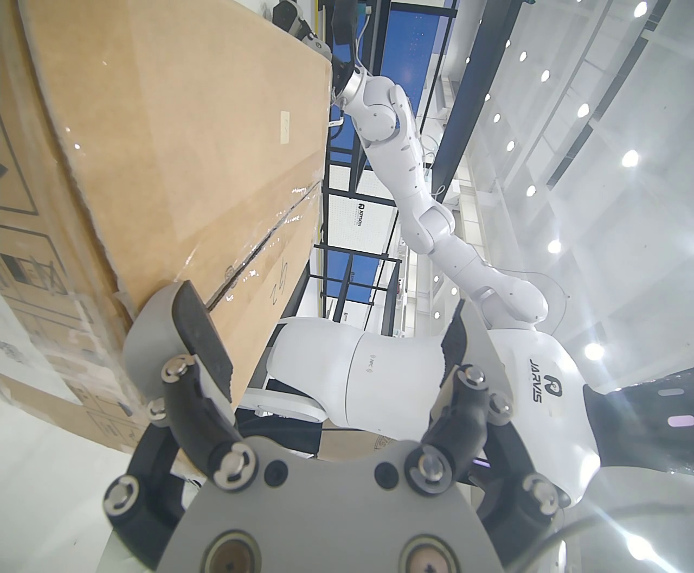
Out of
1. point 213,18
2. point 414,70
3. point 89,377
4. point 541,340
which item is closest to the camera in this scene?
point 213,18

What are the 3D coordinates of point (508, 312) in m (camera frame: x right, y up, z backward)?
(0.406, -0.048, -0.580)

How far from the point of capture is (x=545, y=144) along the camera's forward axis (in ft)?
13.73

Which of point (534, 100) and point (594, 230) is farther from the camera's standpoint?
point (534, 100)

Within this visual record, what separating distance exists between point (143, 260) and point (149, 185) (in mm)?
24

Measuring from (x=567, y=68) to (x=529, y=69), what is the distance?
0.78 m

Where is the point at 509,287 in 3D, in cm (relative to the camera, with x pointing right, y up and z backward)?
(41.2, 0.8, -58.8)

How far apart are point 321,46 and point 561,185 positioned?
5.36 meters

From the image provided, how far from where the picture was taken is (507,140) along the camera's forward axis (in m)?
4.88

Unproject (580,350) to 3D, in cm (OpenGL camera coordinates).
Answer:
(367.0, -87.5, -360.6)

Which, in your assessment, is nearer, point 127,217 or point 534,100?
point 127,217

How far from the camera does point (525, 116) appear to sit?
14.691ft

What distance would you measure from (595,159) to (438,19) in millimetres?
3350

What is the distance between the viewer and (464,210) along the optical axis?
5323mm

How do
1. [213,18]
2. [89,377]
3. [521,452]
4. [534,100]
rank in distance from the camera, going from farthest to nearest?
[534,100]
[89,377]
[213,18]
[521,452]

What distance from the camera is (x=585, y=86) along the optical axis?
3.46 meters

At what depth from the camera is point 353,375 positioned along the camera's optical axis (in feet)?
1.73

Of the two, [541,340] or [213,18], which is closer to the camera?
[213,18]

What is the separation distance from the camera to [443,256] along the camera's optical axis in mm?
640

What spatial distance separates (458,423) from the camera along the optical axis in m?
0.07

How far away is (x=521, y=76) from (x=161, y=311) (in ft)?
22.66

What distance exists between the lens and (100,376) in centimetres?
10.5

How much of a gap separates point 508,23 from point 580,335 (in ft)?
15.28
